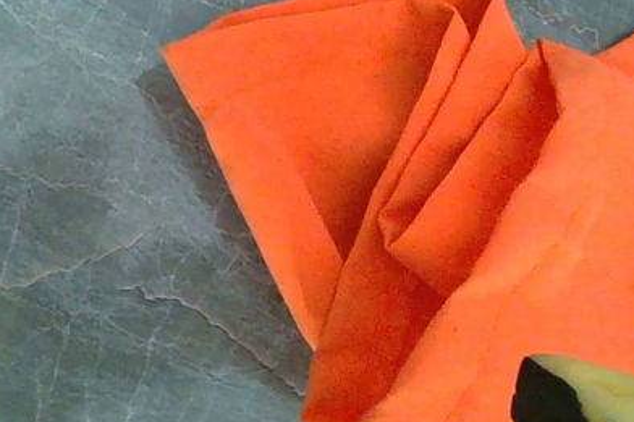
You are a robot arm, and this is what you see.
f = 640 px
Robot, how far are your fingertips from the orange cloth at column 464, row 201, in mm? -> 81 mm.
